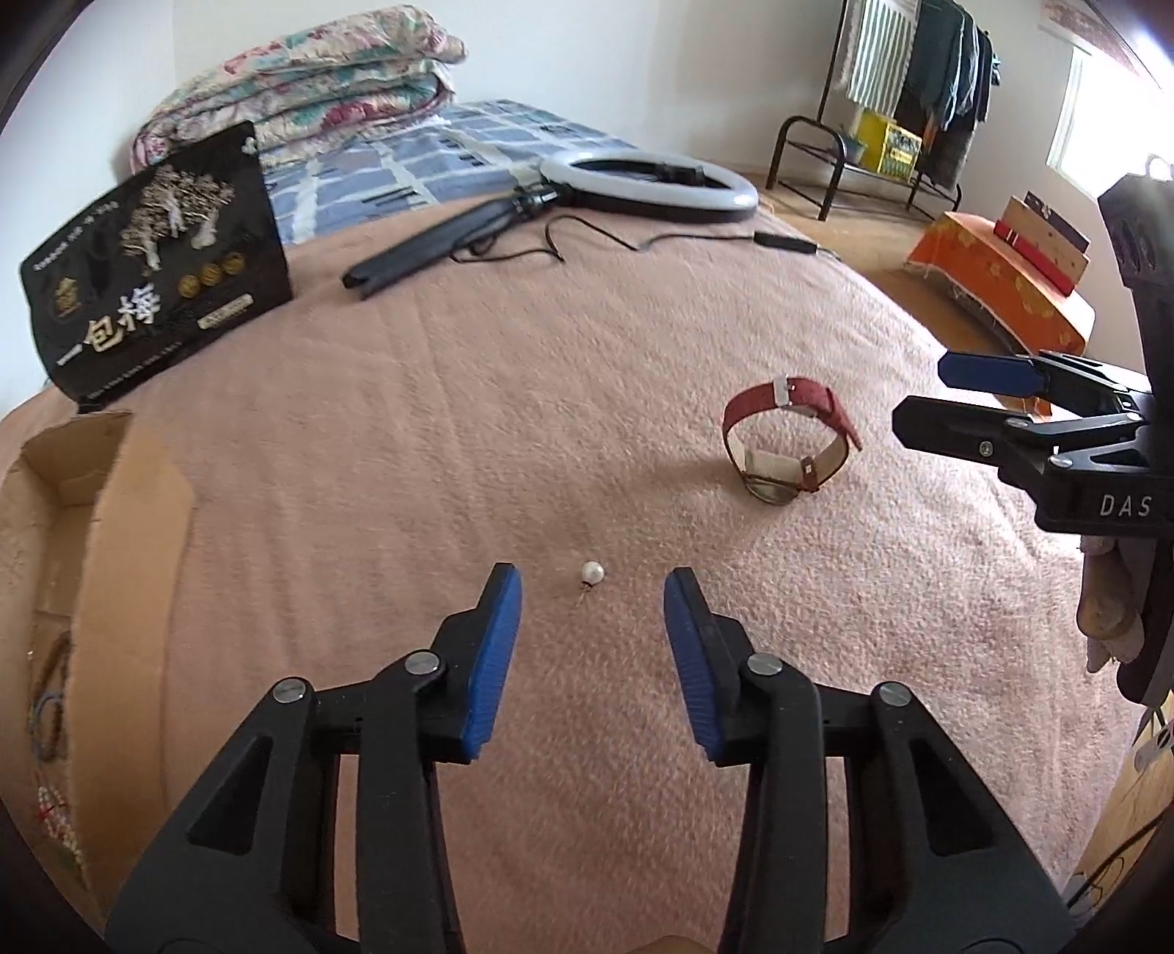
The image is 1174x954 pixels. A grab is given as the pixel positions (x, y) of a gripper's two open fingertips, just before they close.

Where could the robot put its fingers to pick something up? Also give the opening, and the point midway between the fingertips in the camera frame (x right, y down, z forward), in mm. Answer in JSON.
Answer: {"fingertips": [[694, 406], [867, 479]], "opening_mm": 89, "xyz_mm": [87, -9, 188]}

